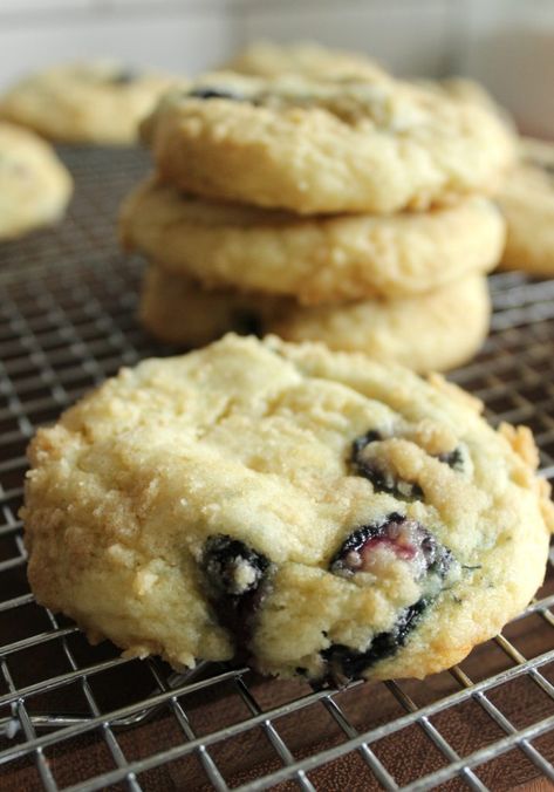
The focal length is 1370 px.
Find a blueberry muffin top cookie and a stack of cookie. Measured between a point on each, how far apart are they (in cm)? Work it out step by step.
Blueberry muffin top cookie: at (313, 246), depth ≈ 25.5 cm
Stack of cookie: at (321, 213), depth ≈ 25.9 cm
Difference in the image plane ≈ 0.7 cm
Depth difference = 25.9 − 25.5 = 0.4 cm
Straight-line distance = √(difference in the image plane² + depth difference²) = √(0.7² + 0.4²) = 0.8 cm
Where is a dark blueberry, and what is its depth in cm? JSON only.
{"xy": [234, 586], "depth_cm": 18.5}
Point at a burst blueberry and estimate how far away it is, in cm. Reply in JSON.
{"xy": [394, 548], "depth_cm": 18.9}
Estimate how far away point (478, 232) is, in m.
0.268
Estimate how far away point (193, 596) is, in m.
0.188
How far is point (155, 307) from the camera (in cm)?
28.5
